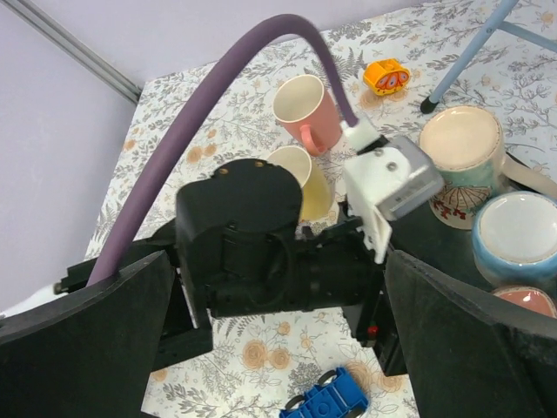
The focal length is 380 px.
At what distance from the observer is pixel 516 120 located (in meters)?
0.477

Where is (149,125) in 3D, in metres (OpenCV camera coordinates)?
(-0.301, -0.193, 0.876)

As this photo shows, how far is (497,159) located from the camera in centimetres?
34.8

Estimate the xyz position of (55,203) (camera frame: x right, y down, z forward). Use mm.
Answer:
(-481, -12, 806)

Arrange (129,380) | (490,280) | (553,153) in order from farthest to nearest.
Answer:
(553,153), (490,280), (129,380)

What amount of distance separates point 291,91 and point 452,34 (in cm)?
26.5

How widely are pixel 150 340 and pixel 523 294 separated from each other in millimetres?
313

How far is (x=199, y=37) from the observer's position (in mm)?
787

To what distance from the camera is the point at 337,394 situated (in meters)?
0.433

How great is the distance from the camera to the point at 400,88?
579mm

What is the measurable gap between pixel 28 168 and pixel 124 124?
0.276 meters

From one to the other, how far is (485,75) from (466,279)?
0.291 metres

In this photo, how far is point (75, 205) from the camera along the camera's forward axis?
848mm

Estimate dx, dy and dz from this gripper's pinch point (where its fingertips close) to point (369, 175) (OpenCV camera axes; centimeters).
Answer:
(5.7, -4.1, 8.6)

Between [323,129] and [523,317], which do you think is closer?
[523,317]

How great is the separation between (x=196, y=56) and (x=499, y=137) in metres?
0.690

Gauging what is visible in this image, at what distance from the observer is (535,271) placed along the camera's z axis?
1.104 ft

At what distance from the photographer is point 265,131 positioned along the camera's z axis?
0.685m

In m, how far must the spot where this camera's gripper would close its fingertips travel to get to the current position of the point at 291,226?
0.052

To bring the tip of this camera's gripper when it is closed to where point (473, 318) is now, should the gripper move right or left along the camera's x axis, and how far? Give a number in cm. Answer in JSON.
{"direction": "right", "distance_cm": 4.3}

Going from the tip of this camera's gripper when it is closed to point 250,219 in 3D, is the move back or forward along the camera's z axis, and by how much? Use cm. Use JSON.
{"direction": "forward", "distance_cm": 4.4}

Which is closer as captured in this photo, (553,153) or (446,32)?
(553,153)

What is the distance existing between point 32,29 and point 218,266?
0.844 meters

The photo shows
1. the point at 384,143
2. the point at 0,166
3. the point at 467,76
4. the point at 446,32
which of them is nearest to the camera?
the point at 384,143

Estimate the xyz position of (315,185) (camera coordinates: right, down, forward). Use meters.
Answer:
(0.048, -0.031, 0.493)

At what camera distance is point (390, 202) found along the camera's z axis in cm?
23.0

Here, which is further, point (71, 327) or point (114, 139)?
point (114, 139)
